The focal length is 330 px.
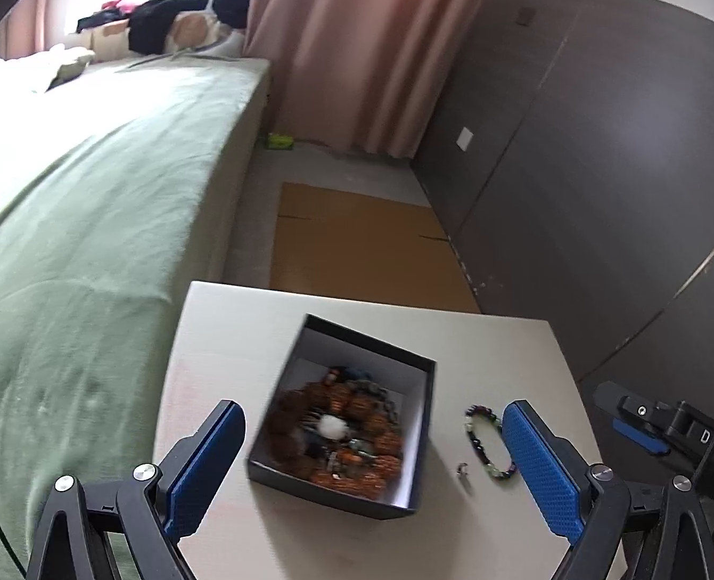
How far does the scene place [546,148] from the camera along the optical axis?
77.9cm

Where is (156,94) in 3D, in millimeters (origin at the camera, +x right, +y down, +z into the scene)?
(-532, -521, 633)

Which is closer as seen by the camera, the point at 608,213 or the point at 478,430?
the point at 478,430

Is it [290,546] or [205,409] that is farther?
[205,409]

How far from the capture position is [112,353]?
217mm

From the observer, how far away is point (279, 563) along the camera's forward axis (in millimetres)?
155

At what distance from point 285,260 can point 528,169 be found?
0.79 m

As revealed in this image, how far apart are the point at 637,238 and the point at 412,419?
0.66 meters

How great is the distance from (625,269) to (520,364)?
1.536 ft

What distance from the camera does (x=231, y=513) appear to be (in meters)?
0.17

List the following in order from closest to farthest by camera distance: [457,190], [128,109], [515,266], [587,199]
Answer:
[128,109] → [587,199] → [515,266] → [457,190]

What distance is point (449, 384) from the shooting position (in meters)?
0.29

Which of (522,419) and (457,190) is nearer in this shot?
(522,419)

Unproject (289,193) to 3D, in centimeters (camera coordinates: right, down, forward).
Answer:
(-26.3, -37.4, 121.8)

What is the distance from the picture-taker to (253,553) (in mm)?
156

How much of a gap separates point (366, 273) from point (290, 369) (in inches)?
31.47

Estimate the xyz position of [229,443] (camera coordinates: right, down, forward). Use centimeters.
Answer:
(-4.1, 4.8, 9.0)

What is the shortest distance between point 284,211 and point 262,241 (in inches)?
7.35

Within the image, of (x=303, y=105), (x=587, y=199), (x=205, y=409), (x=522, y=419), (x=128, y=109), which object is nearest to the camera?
(x=522, y=419)

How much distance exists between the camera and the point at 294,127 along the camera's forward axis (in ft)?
4.67

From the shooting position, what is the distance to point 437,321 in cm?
34.4

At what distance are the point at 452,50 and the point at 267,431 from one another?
1.63 m

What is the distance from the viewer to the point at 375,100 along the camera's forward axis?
52.74 inches
